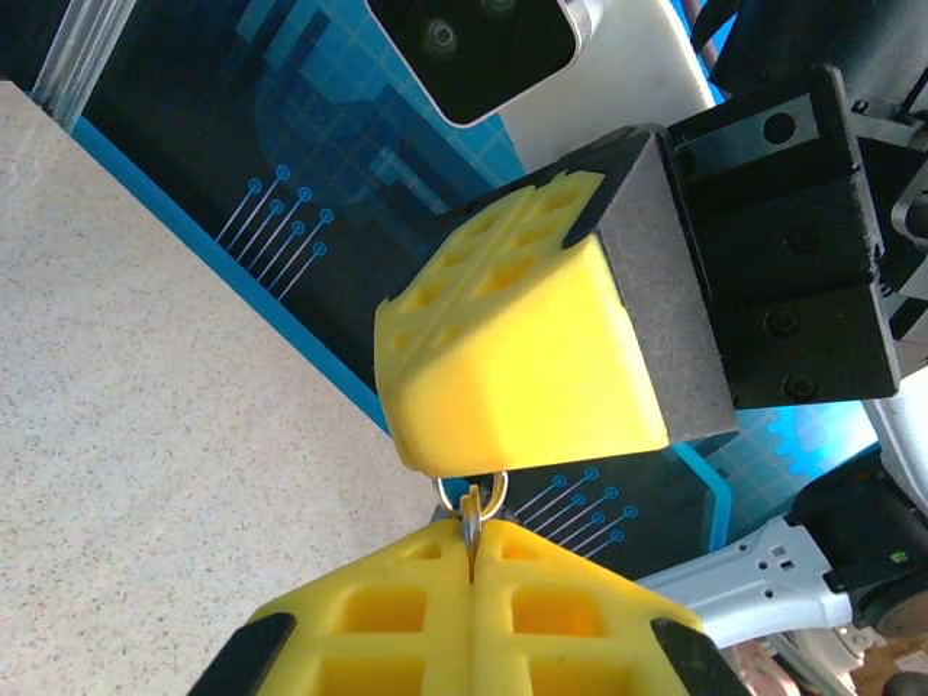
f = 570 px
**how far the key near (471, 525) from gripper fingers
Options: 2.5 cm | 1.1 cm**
1.1 cm

